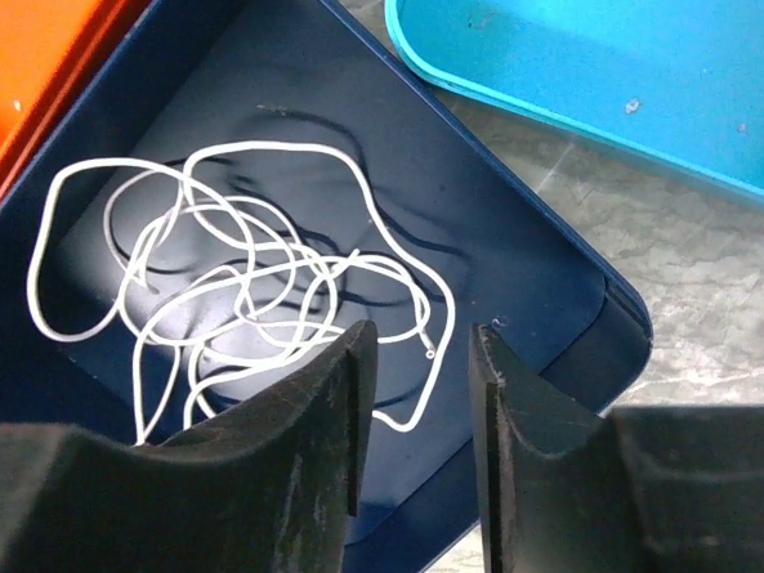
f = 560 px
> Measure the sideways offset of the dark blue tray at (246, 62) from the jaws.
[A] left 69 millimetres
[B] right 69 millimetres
A
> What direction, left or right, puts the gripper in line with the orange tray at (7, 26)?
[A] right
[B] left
B
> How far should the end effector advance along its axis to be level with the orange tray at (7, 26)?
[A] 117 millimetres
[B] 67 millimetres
A
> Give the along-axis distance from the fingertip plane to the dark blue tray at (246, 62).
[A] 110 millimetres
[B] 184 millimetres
A
